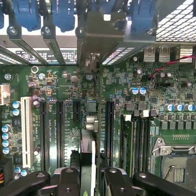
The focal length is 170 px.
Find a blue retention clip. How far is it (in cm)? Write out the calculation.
Location: (62, 13)
Edges: (52, 16), (73, 16)
Size in pixels = 73 - 52 = 21 px
Real size ≈ 1.1 cm
Distance from the camera = focal length * real size / size in pixels = 170 * 1.1 / 21 = 8.9 cm
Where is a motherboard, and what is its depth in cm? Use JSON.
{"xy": [124, 85], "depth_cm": 21.2}
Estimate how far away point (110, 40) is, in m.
0.106
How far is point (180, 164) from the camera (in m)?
0.221
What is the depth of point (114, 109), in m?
0.214
